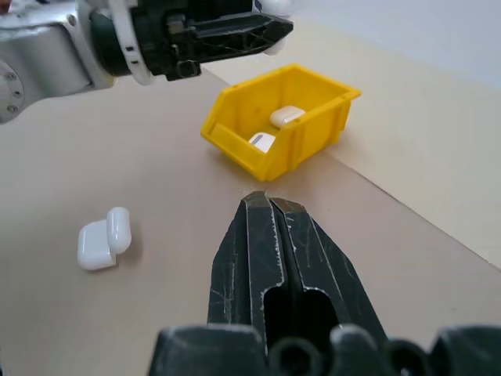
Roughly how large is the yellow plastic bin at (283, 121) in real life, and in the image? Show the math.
Real size ≈ 14.4 cm
Edge pixels: (225, 89), (327, 145)
Size in pixels = √((327 - 225)² + (145 - 89)²) = 116 px
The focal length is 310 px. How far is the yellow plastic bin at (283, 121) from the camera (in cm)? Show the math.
Distance = focal length × real size / size in pixels = 310 × 14.4 / 116 = 38.5 cm
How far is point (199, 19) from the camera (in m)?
0.203
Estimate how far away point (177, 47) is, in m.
0.211
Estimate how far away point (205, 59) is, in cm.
21.8
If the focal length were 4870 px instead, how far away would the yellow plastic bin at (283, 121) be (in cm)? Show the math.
Distance = focal length × real size / size in pixels = 4870 × 14.4 / 116 = 604.6 cm
